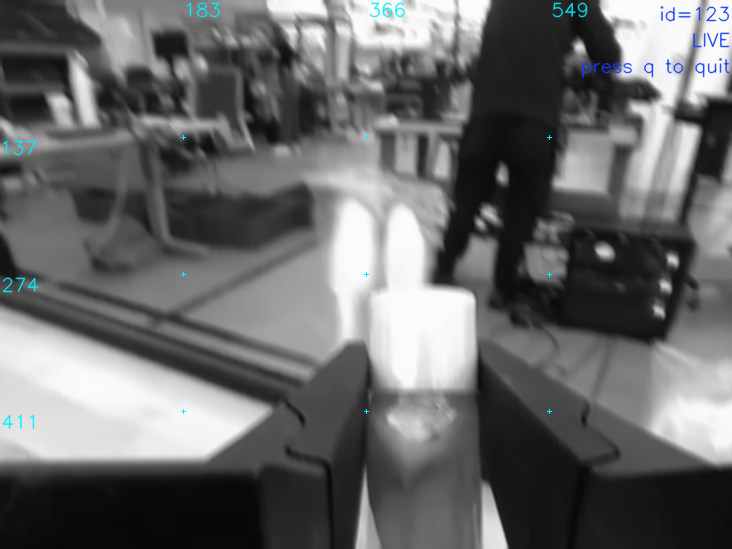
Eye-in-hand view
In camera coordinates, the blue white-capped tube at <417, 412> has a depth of 9 centimetres.
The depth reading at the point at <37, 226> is 350 centimetres.
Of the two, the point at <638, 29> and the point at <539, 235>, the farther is the point at <638, 29>.
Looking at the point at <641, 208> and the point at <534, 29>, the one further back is the point at <641, 208>.
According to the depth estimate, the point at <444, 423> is 9 centimetres from the camera.
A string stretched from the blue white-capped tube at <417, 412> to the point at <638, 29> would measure 390 centimetres.
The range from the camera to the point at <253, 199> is 335 centimetres.
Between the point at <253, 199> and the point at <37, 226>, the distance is 160 centimetres.
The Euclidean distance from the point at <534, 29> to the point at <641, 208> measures 114 centimetres.
